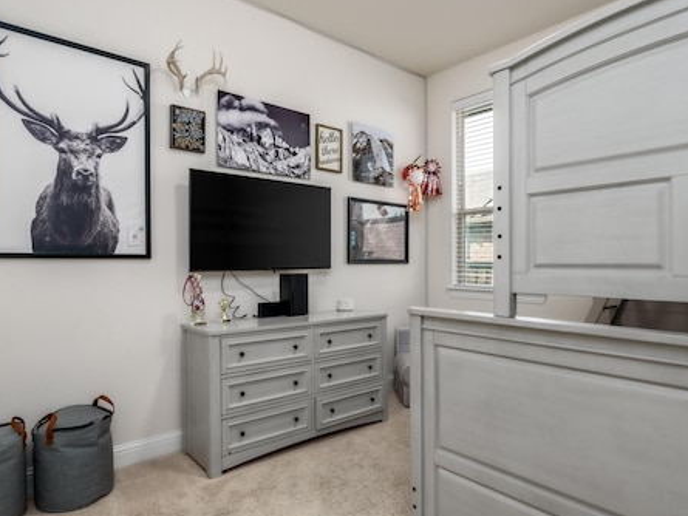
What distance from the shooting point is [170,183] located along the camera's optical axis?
108 inches

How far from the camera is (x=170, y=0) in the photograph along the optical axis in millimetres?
2765

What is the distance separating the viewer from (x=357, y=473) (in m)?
2.39

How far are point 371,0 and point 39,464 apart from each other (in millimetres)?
3421

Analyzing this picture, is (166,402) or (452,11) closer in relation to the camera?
(166,402)

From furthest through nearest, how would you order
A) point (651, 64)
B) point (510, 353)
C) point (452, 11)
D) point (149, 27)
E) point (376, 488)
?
point (452, 11)
point (149, 27)
point (376, 488)
point (510, 353)
point (651, 64)

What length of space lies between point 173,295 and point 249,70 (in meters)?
1.66

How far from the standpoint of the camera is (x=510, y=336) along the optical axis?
1.42 metres

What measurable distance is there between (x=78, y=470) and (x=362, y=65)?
354cm

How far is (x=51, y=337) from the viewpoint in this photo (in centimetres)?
233

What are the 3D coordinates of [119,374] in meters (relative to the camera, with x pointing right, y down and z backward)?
(-1.29, 0.68, -2.53)

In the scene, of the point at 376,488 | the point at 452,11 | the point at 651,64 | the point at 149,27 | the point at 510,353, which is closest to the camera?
the point at 651,64

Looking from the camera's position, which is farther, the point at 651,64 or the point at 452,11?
the point at 452,11

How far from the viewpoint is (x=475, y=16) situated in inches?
130

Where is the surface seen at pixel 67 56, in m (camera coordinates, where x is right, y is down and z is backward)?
(-1.48, -1.08, -2.39)

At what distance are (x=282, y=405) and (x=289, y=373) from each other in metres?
0.20

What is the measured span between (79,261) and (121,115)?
0.87 m

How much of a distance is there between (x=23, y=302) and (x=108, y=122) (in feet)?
3.50

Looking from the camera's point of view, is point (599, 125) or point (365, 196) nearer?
point (599, 125)

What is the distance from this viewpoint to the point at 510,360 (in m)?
1.42

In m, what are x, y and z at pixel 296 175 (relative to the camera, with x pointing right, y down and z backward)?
(-0.36, -0.63, -3.31)

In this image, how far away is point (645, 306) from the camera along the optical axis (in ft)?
6.40

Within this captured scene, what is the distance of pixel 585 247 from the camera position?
4.18ft
